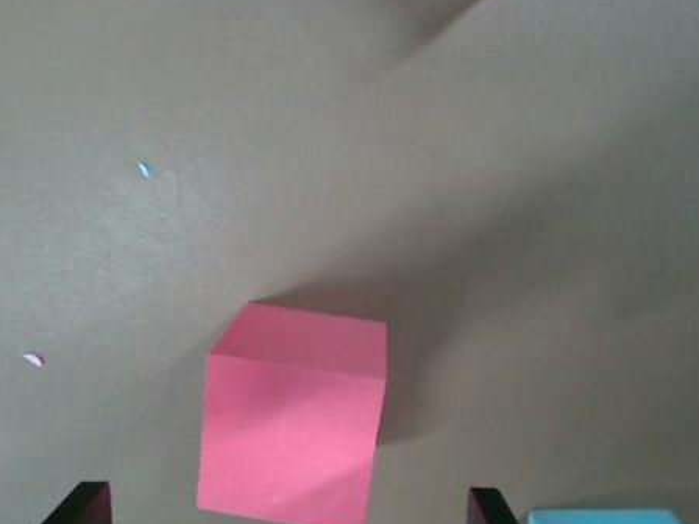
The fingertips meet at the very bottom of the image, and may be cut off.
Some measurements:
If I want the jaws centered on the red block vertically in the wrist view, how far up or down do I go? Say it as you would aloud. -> Up: two centimetres
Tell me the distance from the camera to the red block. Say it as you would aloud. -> Twenty centimetres
